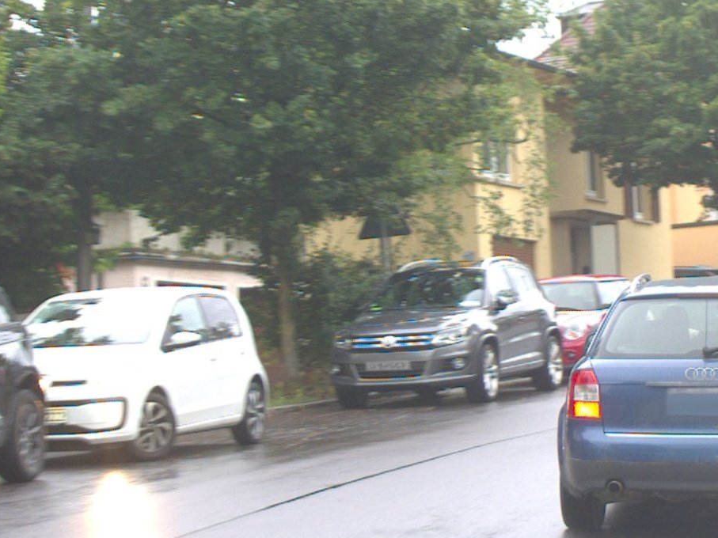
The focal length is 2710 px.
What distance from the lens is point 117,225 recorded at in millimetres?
34763

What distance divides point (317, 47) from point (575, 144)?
2368 centimetres

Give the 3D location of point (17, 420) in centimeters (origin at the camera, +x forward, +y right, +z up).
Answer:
(1963, -248, -109)

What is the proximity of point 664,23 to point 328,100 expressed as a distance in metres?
24.8

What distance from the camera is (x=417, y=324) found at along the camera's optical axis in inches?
1202

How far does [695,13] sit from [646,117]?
2925 mm

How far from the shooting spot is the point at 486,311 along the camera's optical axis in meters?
31.0

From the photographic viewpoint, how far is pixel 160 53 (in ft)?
105

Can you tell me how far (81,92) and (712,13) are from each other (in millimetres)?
23897

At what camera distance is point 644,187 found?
60547 mm

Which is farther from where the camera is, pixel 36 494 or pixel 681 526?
pixel 36 494

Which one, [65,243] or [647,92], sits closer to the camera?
[65,243]

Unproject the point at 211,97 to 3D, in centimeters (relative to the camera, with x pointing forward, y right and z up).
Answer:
(3144, -170, 197)

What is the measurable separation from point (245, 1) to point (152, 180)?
9.31ft

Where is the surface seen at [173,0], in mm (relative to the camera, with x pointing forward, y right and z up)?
(31306, -2136, 3075)

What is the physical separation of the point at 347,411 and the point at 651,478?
16070 millimetres

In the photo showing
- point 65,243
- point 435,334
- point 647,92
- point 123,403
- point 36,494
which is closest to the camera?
point 36,494

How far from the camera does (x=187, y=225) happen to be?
35580 mm

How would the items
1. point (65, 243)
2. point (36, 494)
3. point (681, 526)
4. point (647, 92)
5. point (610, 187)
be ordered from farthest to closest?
point (610, 187), point (647, 92), point (65, 243), point (36, 494), point (681, 526)

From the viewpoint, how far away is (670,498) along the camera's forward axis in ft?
46.0

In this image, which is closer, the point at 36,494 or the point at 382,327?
the point at 36,494

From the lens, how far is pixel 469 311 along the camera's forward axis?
31.1 meters

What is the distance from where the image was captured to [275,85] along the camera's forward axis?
33.2 m
